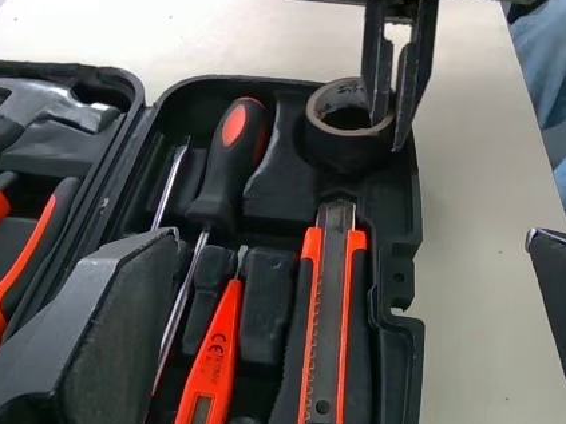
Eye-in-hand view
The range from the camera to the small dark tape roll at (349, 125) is 27.5 centimetres.
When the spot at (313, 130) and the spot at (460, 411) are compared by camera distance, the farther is the spot at (313, 130).
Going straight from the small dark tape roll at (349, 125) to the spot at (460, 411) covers 14.8 centimetres.
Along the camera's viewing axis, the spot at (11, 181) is 26.4 centimetres out.
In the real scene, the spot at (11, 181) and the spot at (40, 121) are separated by 4.2 centimetres, point to point.
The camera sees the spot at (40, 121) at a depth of 28.9 centimetres.
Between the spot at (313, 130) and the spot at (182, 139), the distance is 7.3 centimetres.
